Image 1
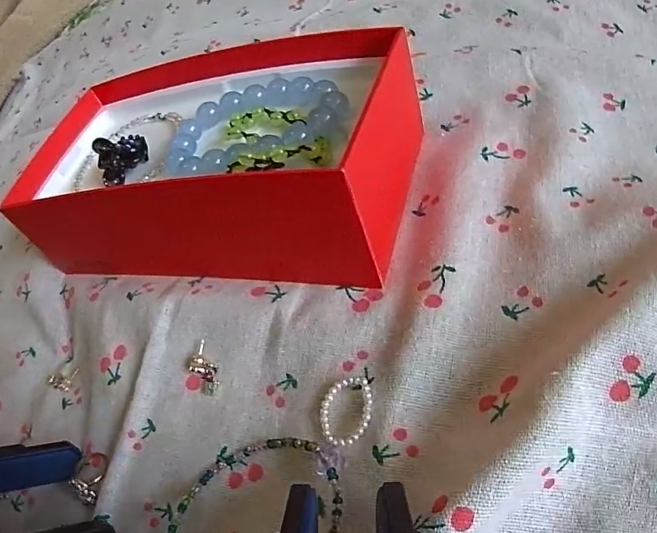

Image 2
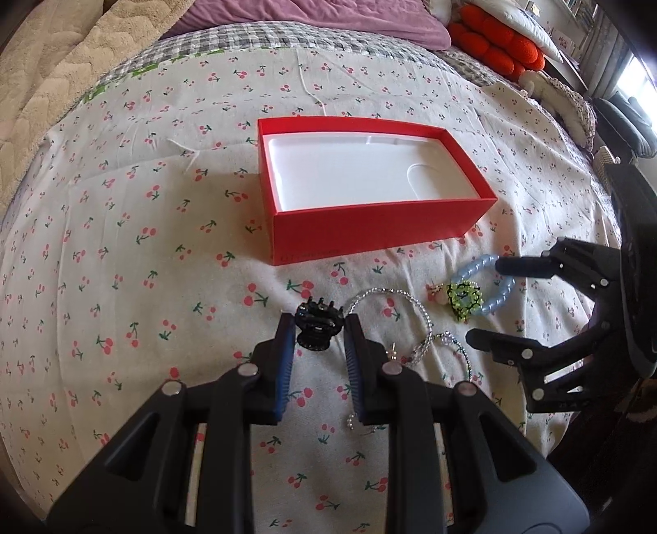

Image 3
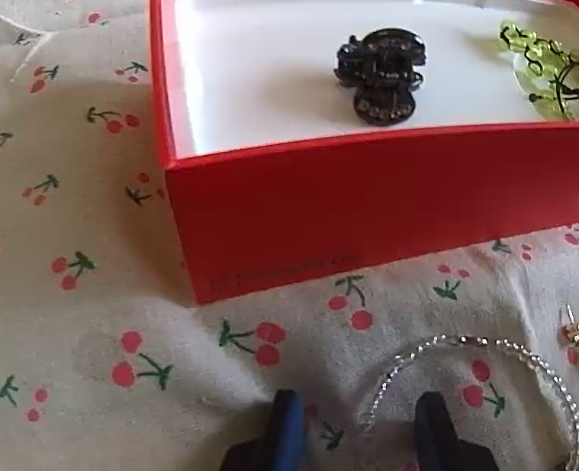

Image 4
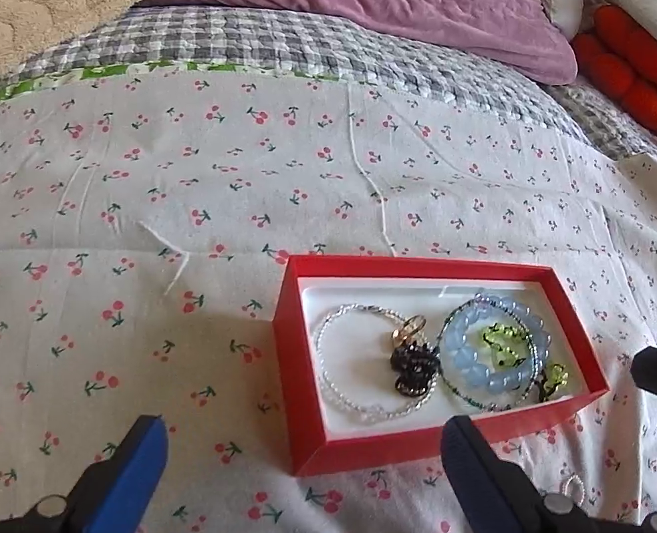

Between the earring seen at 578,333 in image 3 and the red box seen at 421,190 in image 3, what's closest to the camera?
red box

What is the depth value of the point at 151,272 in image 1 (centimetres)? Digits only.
21.0

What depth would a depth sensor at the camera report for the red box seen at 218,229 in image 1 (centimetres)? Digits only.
16.9

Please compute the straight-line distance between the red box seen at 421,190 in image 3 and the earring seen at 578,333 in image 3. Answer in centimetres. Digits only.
7.7

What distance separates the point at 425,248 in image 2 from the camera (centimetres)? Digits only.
19.6

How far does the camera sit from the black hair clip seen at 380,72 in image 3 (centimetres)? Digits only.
11.0

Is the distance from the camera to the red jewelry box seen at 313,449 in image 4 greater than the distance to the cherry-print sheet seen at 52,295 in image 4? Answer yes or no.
No

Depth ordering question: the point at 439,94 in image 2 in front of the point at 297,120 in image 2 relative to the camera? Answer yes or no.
No

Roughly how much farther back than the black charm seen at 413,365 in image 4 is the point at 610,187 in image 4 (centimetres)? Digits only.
26.7

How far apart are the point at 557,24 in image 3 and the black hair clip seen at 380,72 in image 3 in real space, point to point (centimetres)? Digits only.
10.6

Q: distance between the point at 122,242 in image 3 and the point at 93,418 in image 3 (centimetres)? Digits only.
4.7

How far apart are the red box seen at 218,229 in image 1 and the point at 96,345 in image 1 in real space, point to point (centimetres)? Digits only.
8.4

